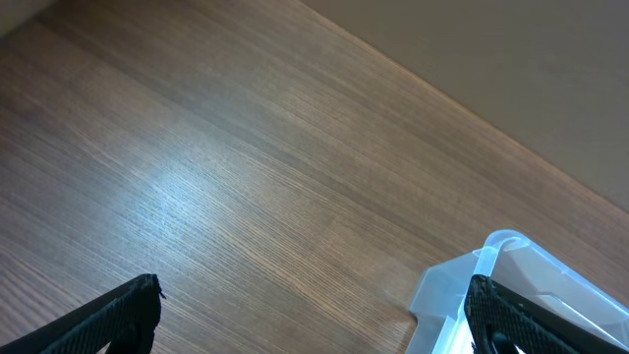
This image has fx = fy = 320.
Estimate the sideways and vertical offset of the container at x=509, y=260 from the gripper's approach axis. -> The gripper should go 188 millimeters right and 135 millimeters down.
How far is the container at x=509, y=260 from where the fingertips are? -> 288 millimeters, roughly.
